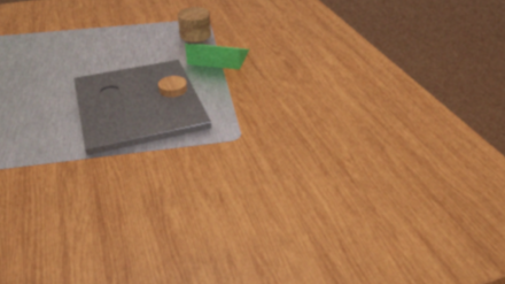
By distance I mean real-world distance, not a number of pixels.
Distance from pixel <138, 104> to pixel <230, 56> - 161 millimeters
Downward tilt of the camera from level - 38 degrees
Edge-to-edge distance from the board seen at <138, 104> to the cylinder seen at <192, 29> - 77 millimeters
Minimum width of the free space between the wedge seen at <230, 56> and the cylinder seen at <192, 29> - 8 millimeters
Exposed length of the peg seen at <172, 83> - 11 millimeters
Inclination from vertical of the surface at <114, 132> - 90 degrees
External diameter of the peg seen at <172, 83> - 38 millimeters
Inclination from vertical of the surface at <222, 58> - 0 degrees
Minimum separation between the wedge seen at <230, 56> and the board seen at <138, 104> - 11 millimeters
